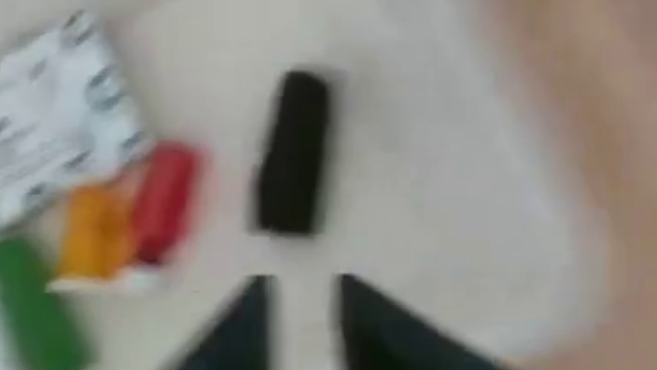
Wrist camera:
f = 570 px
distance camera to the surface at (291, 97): 14.3 inches
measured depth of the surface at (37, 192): 14.7 inches
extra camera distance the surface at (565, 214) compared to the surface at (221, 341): 11.7 inches
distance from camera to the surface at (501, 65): 15.2 inches
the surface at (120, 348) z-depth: 15.0 inches
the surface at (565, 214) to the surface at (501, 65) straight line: 4.0 inches
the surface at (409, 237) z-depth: 14.8 inches
